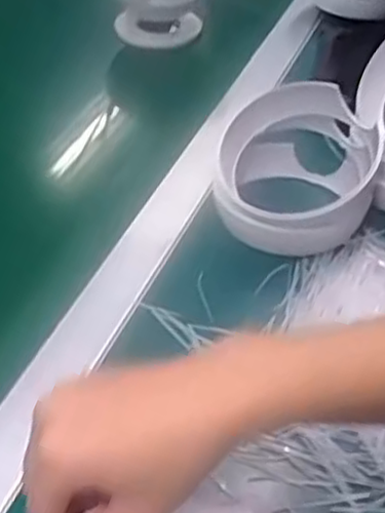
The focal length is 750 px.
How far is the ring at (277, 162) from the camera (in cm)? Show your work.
Endpoints: (297, 82), (297, 257)
Real size ≈ 13.1 cm
Size in the image = 257 - 82 = 175 px
Distance = focal length × real size / size in the image = 750 × 13.1 / 175 = 56.1 cm
